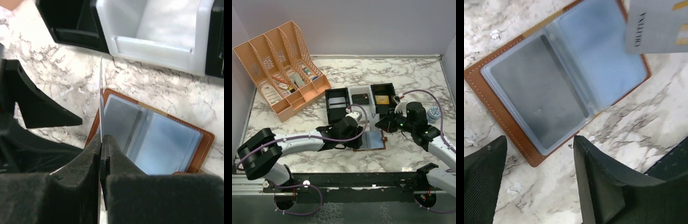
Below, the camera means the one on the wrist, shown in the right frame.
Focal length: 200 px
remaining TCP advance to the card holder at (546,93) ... 4 centimeters
